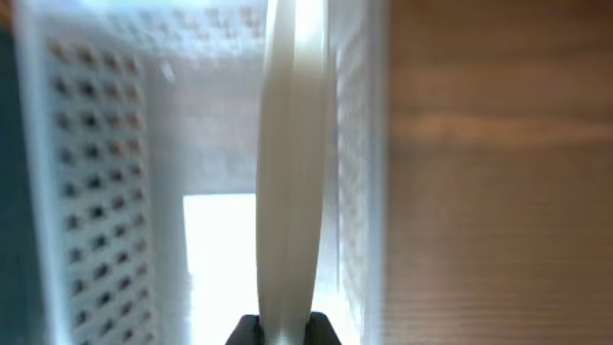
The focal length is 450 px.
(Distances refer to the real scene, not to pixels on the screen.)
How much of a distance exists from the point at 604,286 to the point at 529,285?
38 mm

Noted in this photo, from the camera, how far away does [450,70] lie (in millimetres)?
234

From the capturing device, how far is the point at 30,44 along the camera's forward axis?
0.15 m

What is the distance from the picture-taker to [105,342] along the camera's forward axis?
0.636ft

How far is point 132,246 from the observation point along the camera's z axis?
223 mm

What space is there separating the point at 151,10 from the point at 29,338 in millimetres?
217

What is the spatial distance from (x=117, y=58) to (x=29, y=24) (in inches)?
2.14

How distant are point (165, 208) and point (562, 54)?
0.22 metres

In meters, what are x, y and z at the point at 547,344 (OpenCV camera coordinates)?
(0.133, 0.095, 0.250)

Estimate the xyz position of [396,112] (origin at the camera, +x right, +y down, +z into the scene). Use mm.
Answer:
(47, -31, 238)

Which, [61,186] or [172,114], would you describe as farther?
[172,114]

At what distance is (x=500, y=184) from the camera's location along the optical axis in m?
0.24

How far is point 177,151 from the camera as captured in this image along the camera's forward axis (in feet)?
0.79

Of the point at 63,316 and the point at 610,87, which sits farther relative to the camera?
the point at 610,87

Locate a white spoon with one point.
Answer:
[292, 147]

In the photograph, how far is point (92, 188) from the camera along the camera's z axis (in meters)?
0.19

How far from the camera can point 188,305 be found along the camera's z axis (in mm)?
250
